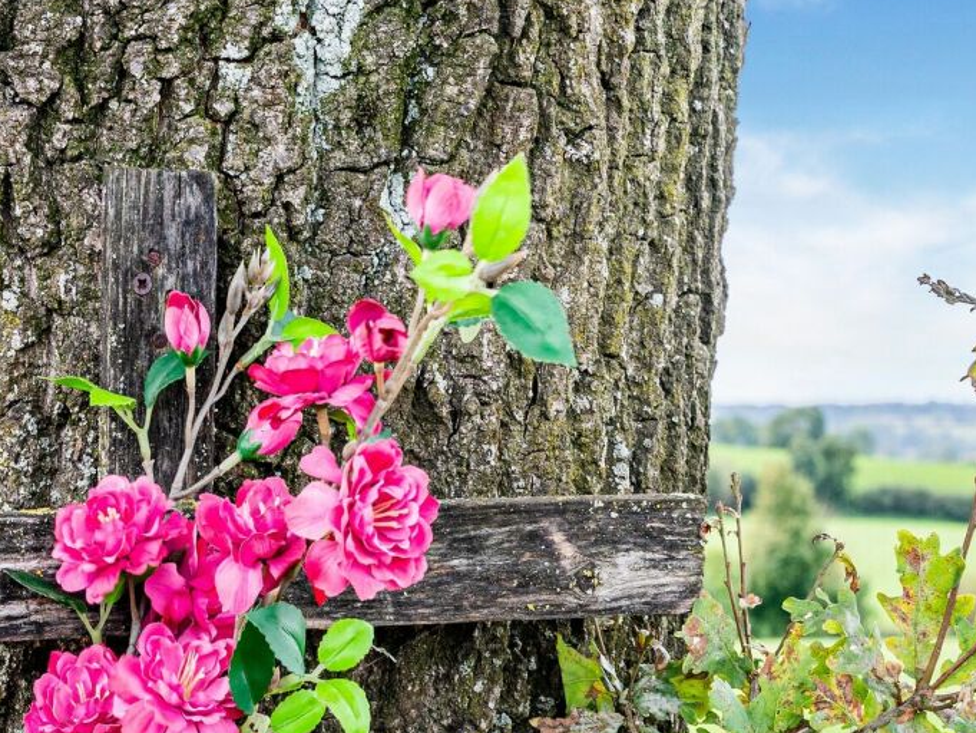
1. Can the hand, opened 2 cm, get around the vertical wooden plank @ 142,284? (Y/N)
N
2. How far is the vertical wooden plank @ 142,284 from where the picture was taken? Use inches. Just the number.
34.9
